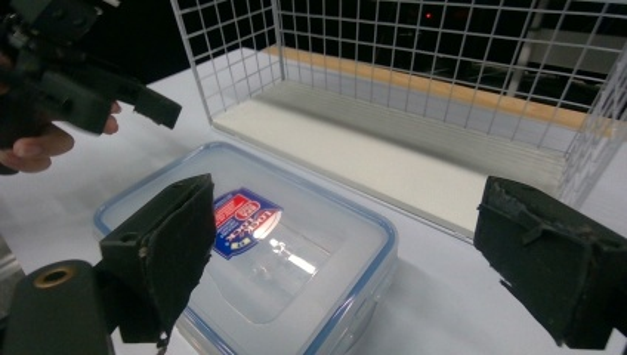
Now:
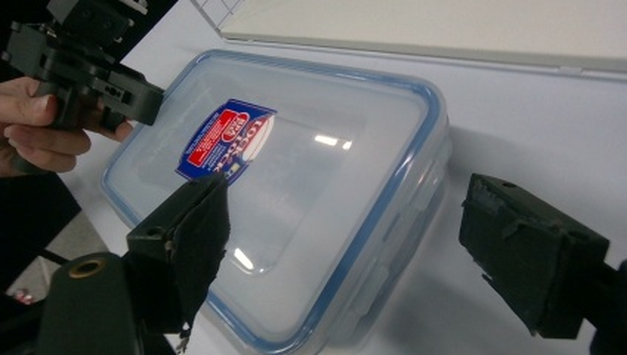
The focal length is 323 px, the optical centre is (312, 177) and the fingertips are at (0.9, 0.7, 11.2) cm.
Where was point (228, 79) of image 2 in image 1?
[240, 171]
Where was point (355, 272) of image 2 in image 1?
[334, 335]
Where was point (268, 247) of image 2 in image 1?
[271, 306]
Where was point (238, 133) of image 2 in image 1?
[250, 216]
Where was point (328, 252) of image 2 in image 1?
[313, 320]
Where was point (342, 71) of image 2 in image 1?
[331, 195]
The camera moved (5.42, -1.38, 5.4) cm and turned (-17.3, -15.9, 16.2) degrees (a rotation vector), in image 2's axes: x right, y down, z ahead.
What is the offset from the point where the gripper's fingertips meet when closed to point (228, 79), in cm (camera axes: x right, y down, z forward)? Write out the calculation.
In image 1: (240, 171)
Lens distortion: small
With the camera's turn undone = (240, 171) rotated by (17.3, 15.9, -16.2) degrees = (316, 80)
Parallax in x = 316 − 228 = 88 px
Pixels from centre = 316 − 312 = 4 px
Depth = (focal length × move right − pixels from centre × move ahead) / parallax = (323 × 5.42 − 4 × 5.4) / 88 = (1750.66 − 21.6) / 88 = 1729.06 / 88 = 19.6 cm
Right of the camera = (x − centre x) × depth / focal length = (228 − 312) × 19.6 / 323 = -5.1 cm
Down from the camera = (y − centre y) × depth / focal length = (79 − 177) × 19.6 / 323 = -5.9 cm
From the fingertips = (right, down, depth) − fingertips = (-5.1, -5.9, 19.6) − (0.9, 0.7, 11.2) = (-6.0, -6.6, 8.4) cm
Between the fingers? no
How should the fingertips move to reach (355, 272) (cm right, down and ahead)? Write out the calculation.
In image 1: (334, 335)
Lens distortion: small
With the camera's turn undone = (334, 335) rotated by (17.3, 15.9, -16.2) degrees = (451, 210)
Parallax in x = 451 − 355 = 96 px
Pixels from centre = 451 − 312 = 139 px
Depth = (focal length × move right − pixels from centre × move ahead) / parallax = (323 × 5.42 − 139 × 5.4) / 96 = (1750.66 − 750.6) / 96 = 1000.06 / 96 = 10.4 cm
Right of the camera = (x − centre x) × depth / focal length = (355 − 312) × 10.4 / 323 = 1.4 cm
Down from the camera = (y − centre y) × depth / focal length = (272 − 177) × 10.4 / 323 = 3.1 cm
From the fingertips = (right, down, depth) − fingertips = (1.4, 3.1, 10.4) − (0.9, 0.7, 11.2) = (0.5, 2.4, -0.8) cm
Between the fingers? no
